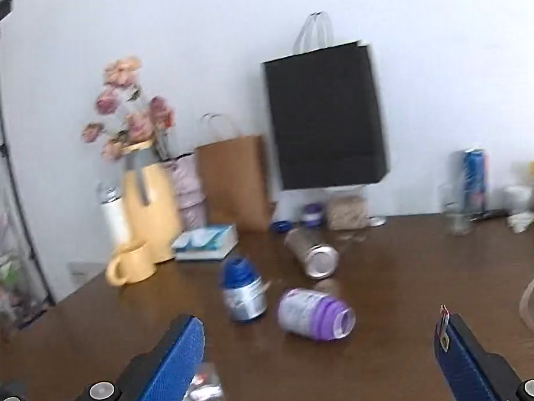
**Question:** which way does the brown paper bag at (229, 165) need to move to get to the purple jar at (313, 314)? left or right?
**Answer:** right

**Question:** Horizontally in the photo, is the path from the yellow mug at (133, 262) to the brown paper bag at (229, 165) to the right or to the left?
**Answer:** right

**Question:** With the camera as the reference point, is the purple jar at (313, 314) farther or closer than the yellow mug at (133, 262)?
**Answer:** closer

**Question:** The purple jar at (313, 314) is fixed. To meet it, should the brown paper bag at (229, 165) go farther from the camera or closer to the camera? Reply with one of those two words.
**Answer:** closer

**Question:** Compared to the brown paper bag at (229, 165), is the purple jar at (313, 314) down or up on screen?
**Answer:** down

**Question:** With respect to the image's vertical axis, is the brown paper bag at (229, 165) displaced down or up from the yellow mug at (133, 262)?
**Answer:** up

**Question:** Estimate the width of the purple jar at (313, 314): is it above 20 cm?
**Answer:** no

